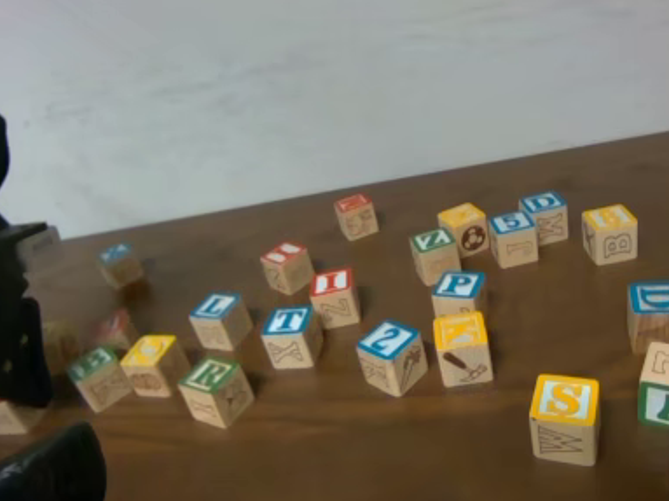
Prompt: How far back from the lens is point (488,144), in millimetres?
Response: That's 593 millimetres.

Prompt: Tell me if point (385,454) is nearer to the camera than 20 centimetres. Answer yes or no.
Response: no

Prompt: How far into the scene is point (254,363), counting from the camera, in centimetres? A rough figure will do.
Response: Looks like 41 centimetres.

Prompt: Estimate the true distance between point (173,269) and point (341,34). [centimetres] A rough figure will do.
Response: Best guess: 28 centimetres.

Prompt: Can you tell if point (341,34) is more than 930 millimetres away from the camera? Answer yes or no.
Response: no

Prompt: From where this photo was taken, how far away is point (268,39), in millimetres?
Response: The depth is 571 millimetres.

